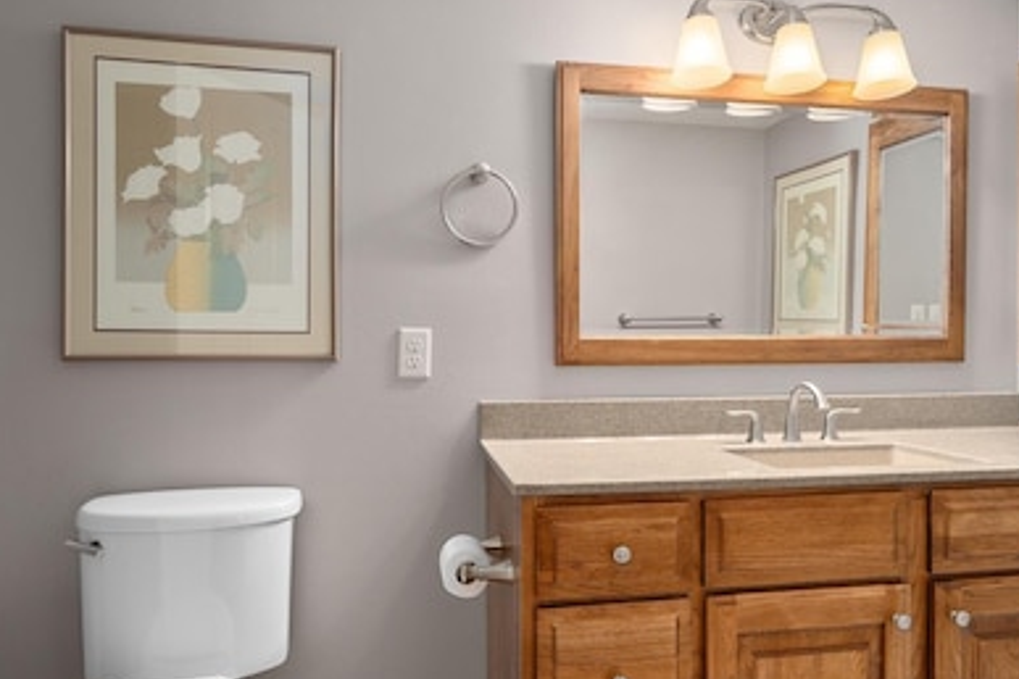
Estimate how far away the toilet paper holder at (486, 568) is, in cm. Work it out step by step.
Endpoints: (455, 571), (517, 571)
Real size ≈ 12.1 cm
Size in the image = 517 - 455 = 62 px
Focal length ≈ 930 px
Distance from the camera = focal length * real size / size in the image = 930 * 12.1 / 62 = 181.5 cm
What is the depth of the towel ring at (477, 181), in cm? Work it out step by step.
Endpoints: (480, 161), (480, 250)
Real size ≈ 21.0 cm
Size in the image = 250 - 161 = 89 px
Distance from the camera = focal length * real size / size in the image = 930 * 21.0 / 89 = 219.4 cm
